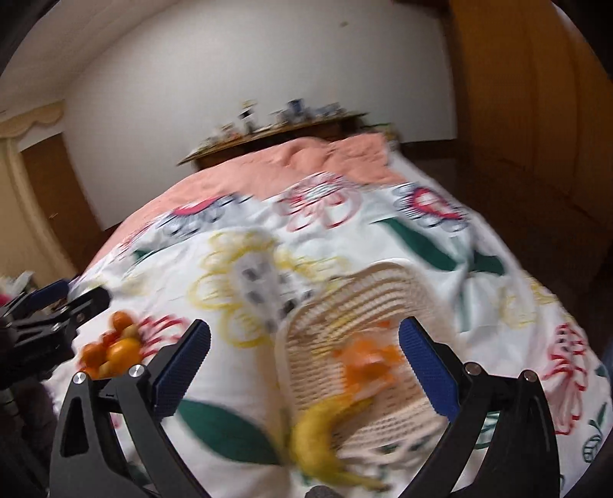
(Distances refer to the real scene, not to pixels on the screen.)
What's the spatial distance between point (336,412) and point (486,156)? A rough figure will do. 87 inches
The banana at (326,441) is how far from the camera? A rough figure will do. 6 inches
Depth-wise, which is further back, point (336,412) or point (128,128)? point (128,128)
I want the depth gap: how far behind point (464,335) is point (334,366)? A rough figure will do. 2 inches
